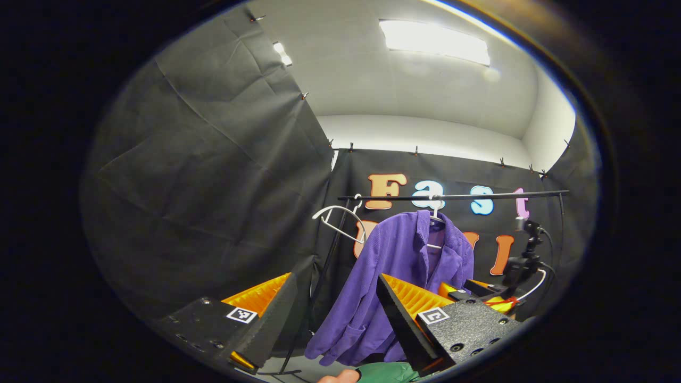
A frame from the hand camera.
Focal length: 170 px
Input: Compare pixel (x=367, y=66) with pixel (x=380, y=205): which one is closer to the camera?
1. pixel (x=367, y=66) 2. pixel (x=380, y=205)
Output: 2. pixel (x=380, y=205)
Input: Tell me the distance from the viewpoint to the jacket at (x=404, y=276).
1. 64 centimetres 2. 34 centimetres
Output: 2. 34 centimetres
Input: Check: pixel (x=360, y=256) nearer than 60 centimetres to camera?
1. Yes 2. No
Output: 1. Yes
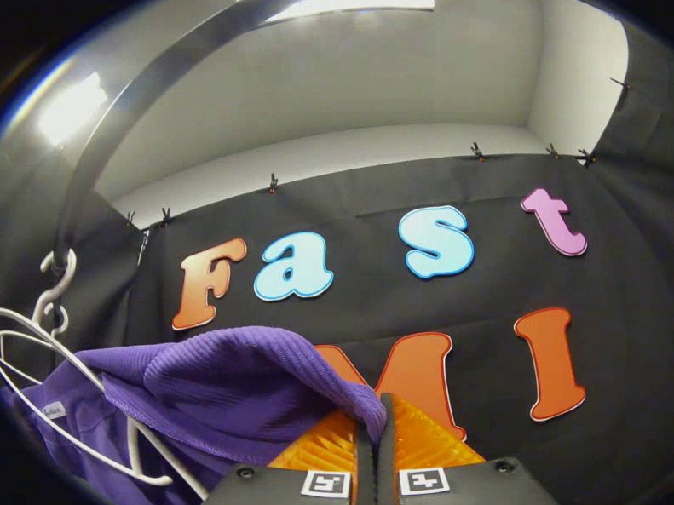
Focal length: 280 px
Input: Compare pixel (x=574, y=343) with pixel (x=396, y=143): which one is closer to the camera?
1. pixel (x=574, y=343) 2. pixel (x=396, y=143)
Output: 1. pixel (x=574, y=343)
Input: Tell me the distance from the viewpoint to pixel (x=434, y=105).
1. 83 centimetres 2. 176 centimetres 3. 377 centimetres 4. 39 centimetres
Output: 2. 176 centimetres
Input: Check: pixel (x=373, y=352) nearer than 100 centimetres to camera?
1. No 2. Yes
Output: 2. Yes
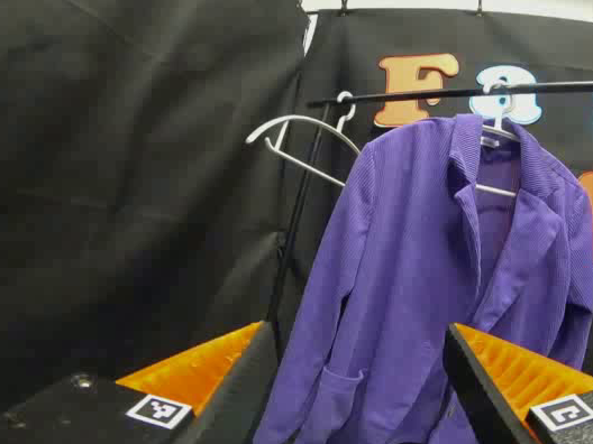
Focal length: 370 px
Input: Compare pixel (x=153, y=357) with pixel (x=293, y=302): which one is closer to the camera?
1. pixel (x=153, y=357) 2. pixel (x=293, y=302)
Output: 1. pixel (x=153, y=357)
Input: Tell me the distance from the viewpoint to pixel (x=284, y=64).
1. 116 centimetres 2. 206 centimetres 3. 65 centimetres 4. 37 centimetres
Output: 1. 116 centimetres
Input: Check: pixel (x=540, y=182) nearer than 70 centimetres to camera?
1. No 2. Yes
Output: 2. Yes
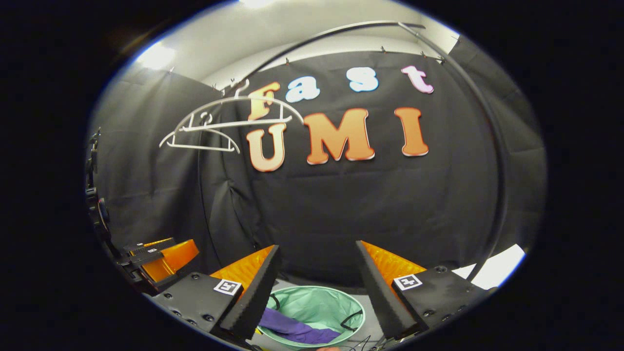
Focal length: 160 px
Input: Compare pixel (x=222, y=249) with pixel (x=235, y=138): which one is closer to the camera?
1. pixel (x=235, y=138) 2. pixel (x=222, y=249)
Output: 2. pixel (x=222, y=249)
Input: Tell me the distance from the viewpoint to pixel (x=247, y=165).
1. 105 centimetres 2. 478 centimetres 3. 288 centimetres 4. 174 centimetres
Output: 1. 105 centimetres
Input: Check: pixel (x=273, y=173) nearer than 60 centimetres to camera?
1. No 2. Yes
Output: 1. No
